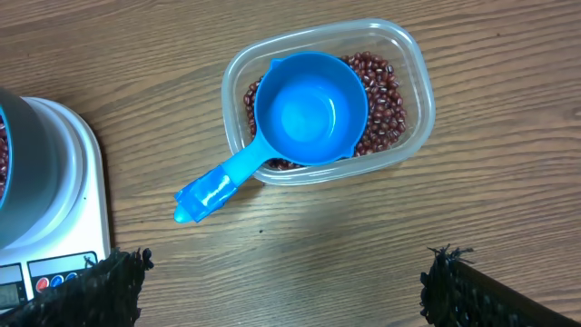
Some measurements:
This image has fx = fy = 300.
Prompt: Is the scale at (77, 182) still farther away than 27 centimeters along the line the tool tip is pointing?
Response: no

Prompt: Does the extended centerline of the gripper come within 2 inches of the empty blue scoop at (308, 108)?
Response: yes

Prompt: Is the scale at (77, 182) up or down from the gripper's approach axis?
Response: down

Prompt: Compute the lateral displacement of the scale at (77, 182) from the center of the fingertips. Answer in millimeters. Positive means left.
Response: 195

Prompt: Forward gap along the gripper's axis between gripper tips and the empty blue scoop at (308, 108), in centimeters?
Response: 18.6

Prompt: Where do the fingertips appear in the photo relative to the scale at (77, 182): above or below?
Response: below

